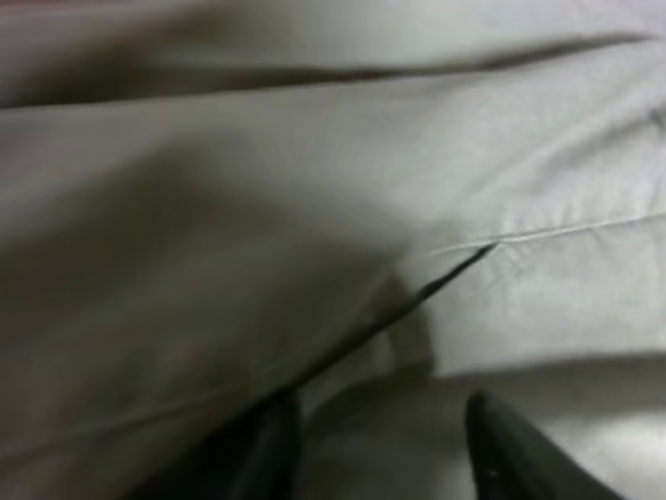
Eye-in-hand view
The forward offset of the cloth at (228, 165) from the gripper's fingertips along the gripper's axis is 5 centimetres.
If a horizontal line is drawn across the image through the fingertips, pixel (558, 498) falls below it.
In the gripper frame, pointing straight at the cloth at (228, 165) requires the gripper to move up.
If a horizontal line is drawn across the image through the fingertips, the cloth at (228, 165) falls above it.
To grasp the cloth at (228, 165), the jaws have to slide left.
